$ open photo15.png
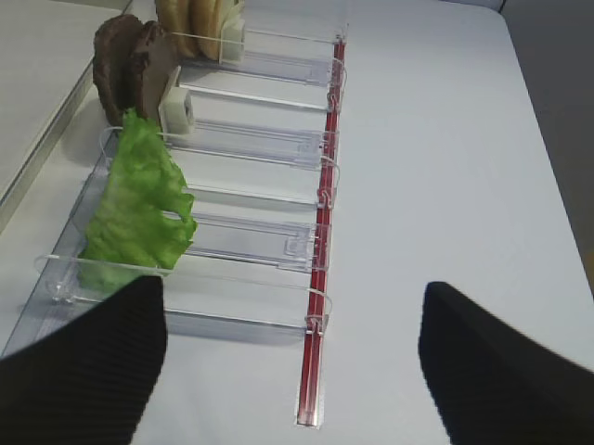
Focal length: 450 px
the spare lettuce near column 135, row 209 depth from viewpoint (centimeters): 27
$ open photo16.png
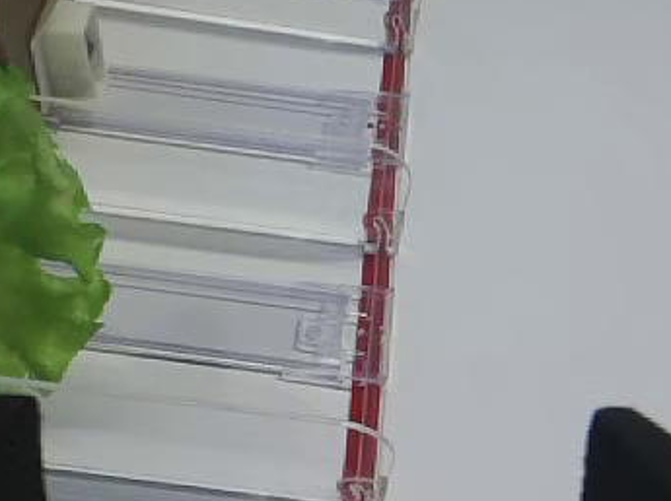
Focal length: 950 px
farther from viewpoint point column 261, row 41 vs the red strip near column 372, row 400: point column 261, row 41
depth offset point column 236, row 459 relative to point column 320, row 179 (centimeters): -8
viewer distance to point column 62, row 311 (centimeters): 27
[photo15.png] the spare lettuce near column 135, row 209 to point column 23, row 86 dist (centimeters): 23
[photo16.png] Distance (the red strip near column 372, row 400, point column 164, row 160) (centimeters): 13
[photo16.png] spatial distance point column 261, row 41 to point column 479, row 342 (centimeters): 18
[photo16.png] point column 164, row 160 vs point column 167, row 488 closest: point column 167, row 488
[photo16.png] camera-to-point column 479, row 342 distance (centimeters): 34
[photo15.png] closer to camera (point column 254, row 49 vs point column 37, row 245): point column 37, row 245
